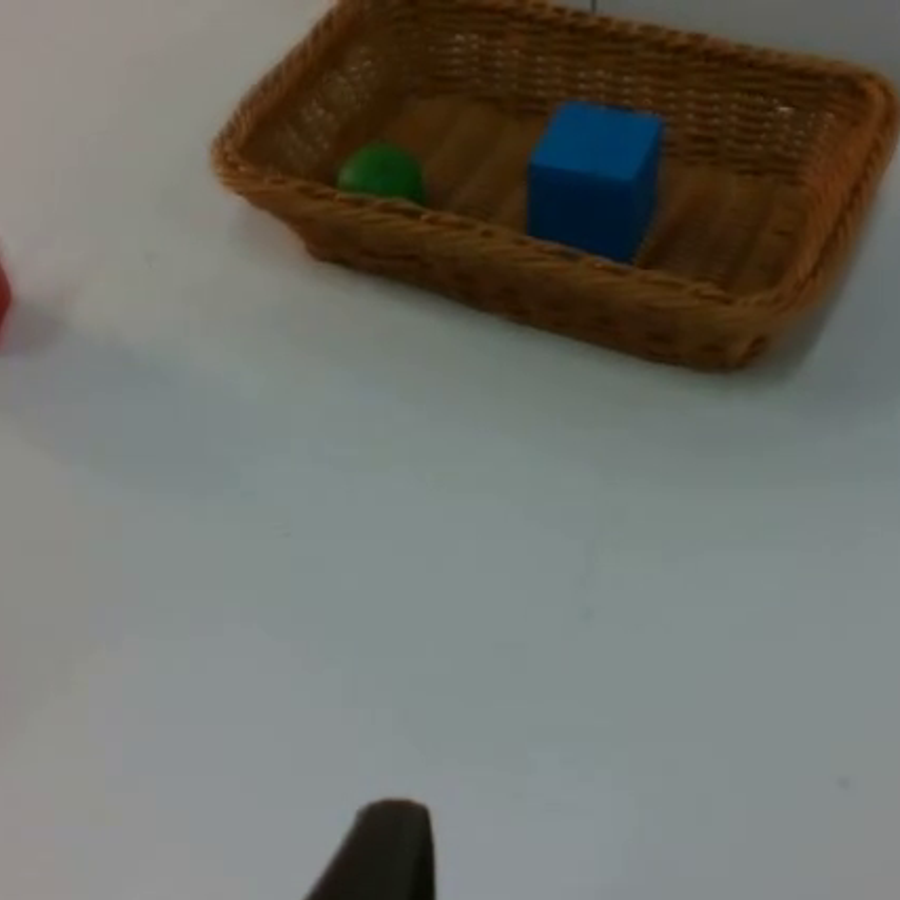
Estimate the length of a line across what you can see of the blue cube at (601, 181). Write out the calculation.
Physical size: about 6.1 cm
Edge pixels: (530, 167), (657, 192)
Size in pixels = sqrt((657 - 530)^2 + (192 - 167)^2) = 129 px
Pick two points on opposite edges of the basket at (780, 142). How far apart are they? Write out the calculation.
Physical size: about 29.3 cm
Edge pixels: (239, 107), (854, 233)
Size in pixels = sqrt((854 - 239)^2 + (233 - 107)^2) = 628 px
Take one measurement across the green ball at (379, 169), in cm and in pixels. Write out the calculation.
Physical size: about 3.7 cm
Edge pixels: (344, 164), (423, 176)
Size in pixels = sqrt((423 - 344)^2 + (176 - 164)^2) = 80 px
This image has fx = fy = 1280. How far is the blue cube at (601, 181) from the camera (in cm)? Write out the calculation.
Distance from the camera = focal length * physical size / size in pixels = 1280 * 6.1 / 129 = 60.5 cm
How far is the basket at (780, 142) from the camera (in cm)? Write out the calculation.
Distance from the camera = focal length * physical size / size in pixels = 1280 * 29.3 / 628 = 59.7 cm
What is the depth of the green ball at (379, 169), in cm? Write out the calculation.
Distance from the camera = focal length * physical size / size in pixels = 1280 * 3.7 / 80 = 59.2 cm
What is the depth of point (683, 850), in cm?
42.5
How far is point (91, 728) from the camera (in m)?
0.463
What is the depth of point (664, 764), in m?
0.446
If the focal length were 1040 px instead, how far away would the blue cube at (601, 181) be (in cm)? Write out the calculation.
Distance from the camera = focal length * physical size / size in pixels = 1040 * 6.1 / 129 = 49.2 cm
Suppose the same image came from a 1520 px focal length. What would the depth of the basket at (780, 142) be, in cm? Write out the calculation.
Distance from the camera = focal length * physical size / size in pixels = 1520 * 29.3 / 628 = 70.9 cm
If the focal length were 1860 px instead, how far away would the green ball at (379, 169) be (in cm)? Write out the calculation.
Distance from the camera = focal length * physical size / size in pixels = 1860 * 3.7 / 80 = 86.0 cm
